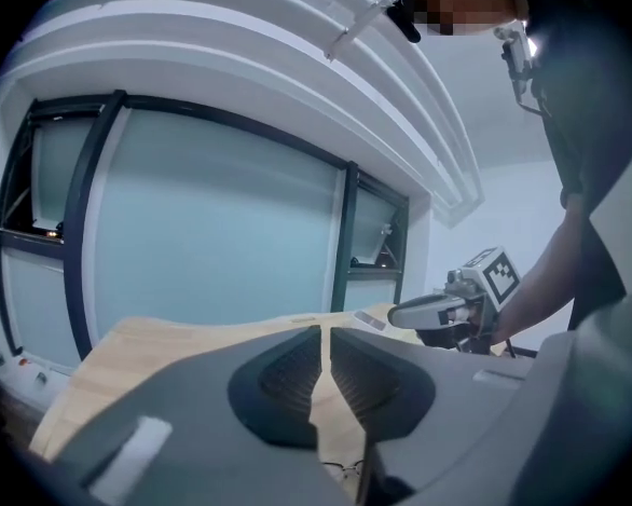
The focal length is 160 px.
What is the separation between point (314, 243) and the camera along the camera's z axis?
119.6 centimetres

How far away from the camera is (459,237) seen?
189.5cm

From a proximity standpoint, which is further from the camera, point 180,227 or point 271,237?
point 271,237

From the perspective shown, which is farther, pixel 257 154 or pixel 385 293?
pixel 385 293

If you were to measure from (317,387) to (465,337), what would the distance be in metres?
0.320

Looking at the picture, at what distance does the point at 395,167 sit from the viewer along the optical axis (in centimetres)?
117.1

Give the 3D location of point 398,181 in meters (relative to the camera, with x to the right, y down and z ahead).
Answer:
(0.810, -0.703, 1.403)

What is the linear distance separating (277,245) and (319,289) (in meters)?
0.482

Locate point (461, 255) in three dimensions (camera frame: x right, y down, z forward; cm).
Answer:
(211.1, 4.6, 187.0)

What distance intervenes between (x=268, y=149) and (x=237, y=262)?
0.764 metres

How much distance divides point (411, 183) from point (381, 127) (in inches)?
26.13

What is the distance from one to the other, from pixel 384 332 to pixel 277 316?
77.7cm

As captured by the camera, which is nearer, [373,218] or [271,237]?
[271,237]

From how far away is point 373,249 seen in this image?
1.899m

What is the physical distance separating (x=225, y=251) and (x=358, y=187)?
4.002 feet

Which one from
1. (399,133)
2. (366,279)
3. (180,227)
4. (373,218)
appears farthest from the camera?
(373,218)

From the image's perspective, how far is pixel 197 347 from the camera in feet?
1.214

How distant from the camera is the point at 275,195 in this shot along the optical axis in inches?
40.02

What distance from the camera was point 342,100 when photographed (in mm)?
789

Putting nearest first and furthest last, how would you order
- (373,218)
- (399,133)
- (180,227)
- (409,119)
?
1. (180,227)
2. (409,119)
3. (399,133)
4. (373,218)

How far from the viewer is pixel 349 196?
121.8 cm

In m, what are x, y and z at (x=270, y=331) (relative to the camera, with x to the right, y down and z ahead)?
(-0.169, 0.289, 0.556)

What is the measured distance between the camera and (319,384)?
32.5 cm
